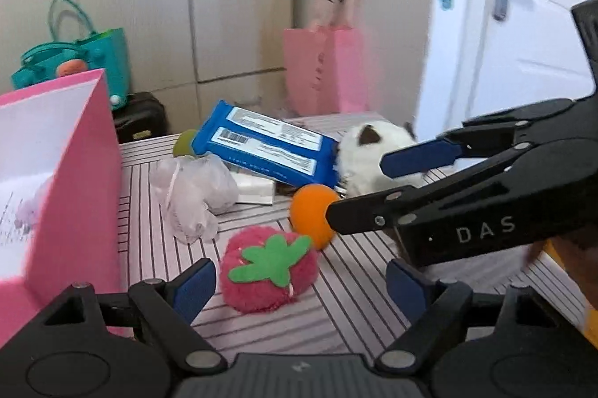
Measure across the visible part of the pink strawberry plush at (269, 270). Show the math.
Real size ≈ 5.3 cm
Endpoints: (269, 226), (269, 310)
Apparent size = 310 - 226 = 84 px
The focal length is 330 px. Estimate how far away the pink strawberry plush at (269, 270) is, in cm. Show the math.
Distance from the camera = focal length * real size / apparent size = 330 * 5.3 / 84 = 20.8 cm
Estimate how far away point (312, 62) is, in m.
0.84
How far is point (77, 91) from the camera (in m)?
0.28
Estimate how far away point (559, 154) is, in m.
0.10
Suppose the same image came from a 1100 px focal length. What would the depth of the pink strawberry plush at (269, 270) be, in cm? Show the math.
Distance from the camera = focal length * real size / apparent size = 1100 * 5.3 / 84 = 69.4 cm
